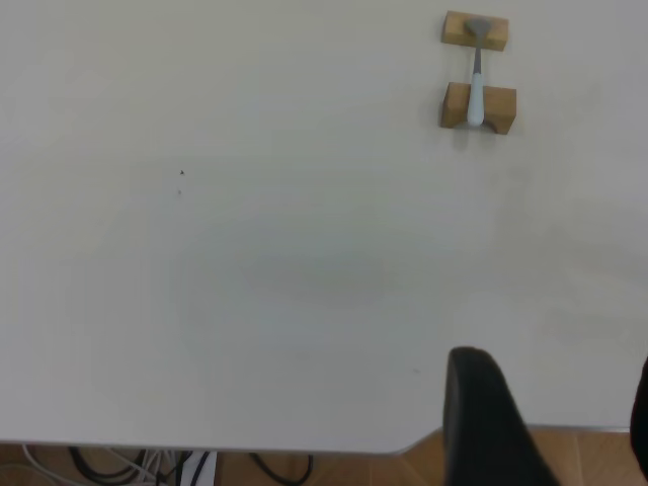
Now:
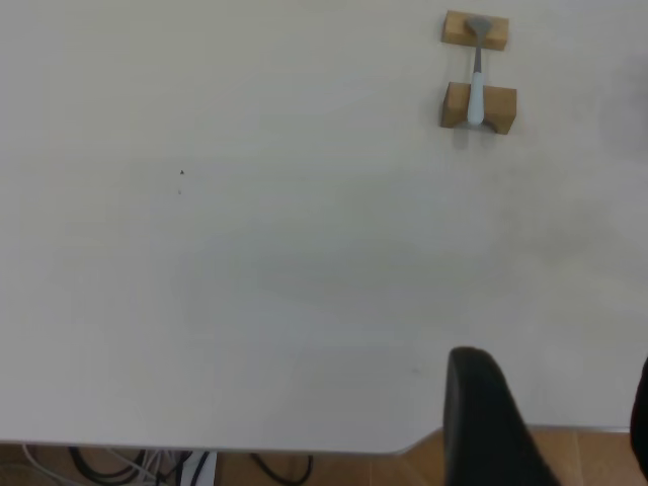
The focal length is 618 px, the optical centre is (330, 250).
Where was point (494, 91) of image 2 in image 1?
[494, 91]
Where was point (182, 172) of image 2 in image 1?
[182, 172]
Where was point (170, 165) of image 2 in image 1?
[170, 165]
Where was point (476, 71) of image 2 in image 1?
[476, 72]
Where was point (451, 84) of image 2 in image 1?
[450, 84]
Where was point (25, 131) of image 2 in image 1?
[25, 131]
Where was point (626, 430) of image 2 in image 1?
[625, 430]
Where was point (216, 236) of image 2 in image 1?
[215, 236]
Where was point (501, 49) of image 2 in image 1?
[501, 49]
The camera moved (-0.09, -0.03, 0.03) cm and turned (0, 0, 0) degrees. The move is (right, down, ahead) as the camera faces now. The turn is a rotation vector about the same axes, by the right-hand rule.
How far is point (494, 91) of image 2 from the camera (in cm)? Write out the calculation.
Same point in image 1: (494, 91)
Lens distortion: small
Without the rotation = (494, 91) rotated by (0, 0, 0) degrees = (494, 91)
Disparity in x = 494 - 494 = 0 px, too small to triangulate
Estimated depth ~ 56.1 cm
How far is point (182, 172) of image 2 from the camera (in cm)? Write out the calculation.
Same point in image 1: (182, 172)
Lens distortion: small
Without the rotation = (182, 172) rotated by (0, 0, 0) degrees = (182, 172)
Disparity in x = 182 - 182 = 0 px, too small to triangulate
Estimated depth ~ 56.1 cm
